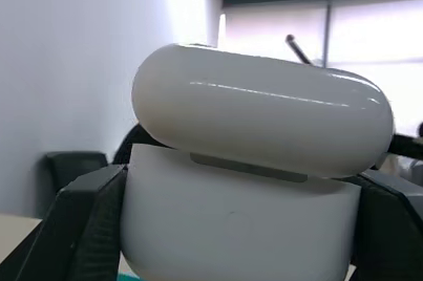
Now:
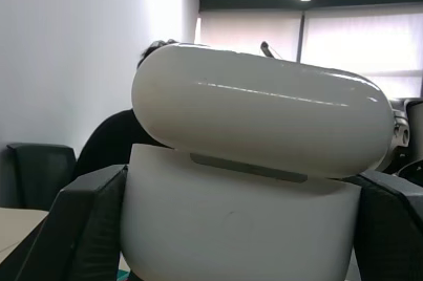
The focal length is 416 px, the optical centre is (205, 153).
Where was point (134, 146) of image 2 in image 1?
on the gripper
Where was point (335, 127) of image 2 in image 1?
moved
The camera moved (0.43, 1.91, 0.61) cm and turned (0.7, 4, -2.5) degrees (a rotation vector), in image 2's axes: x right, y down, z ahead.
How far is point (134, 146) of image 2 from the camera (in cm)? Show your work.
Match in image 1: it moves with the camera, so can't triangulate
Depth by eye ≈ 9.2 cm
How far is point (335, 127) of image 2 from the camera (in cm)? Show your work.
Match in image 1: it moved, so can't triangulate
Depth by eye ≈ 7.4 cm
